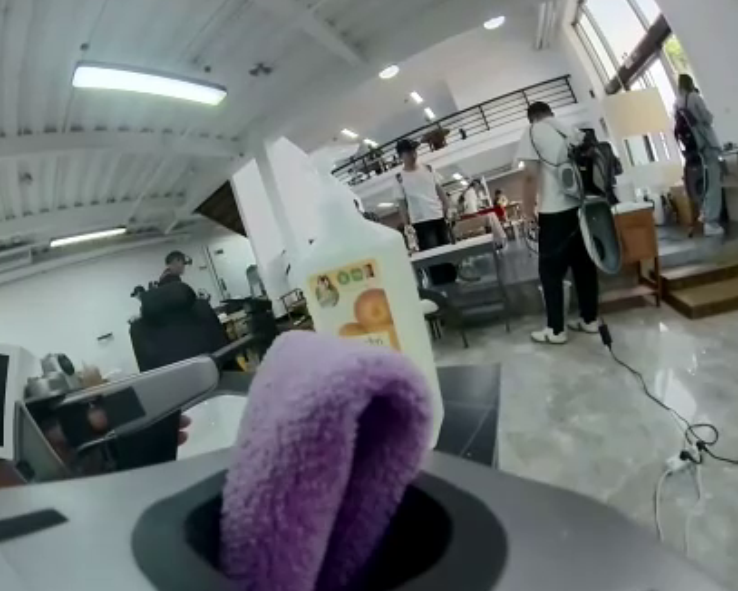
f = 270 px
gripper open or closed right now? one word closed
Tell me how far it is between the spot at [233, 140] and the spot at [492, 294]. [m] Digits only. 3.61
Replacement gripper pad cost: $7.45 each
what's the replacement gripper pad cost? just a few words $7.45 each
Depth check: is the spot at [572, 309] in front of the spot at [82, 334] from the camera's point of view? Yes
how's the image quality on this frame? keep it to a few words bright, wide-angle distortion, slightly soft
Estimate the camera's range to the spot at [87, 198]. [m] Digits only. 2.51
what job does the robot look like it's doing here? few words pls handling a purple cloth
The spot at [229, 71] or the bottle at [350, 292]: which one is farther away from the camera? spot at [229, 71]
